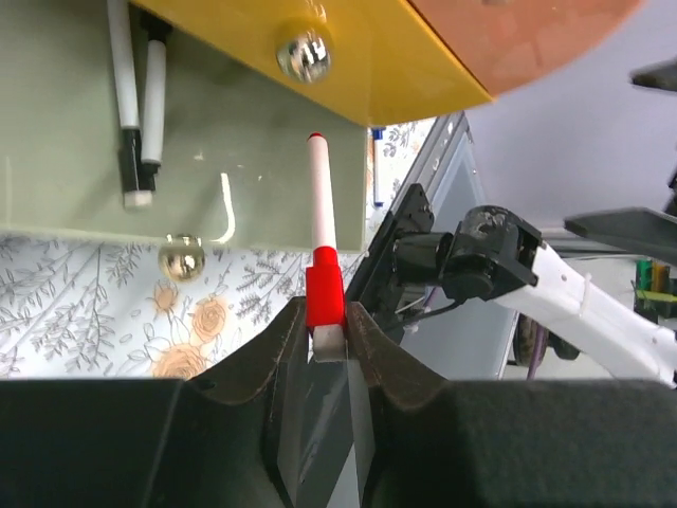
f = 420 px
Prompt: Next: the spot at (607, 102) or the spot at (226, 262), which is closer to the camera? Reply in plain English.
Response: Going with the spot at (226, 262).

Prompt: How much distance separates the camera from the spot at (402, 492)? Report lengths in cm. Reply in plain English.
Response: Roughly 4.9 cm from the viewpoint.

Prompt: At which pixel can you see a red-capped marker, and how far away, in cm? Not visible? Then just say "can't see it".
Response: (319, 201), 16.9 cm

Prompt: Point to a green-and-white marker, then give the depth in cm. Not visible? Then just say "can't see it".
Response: can't see it

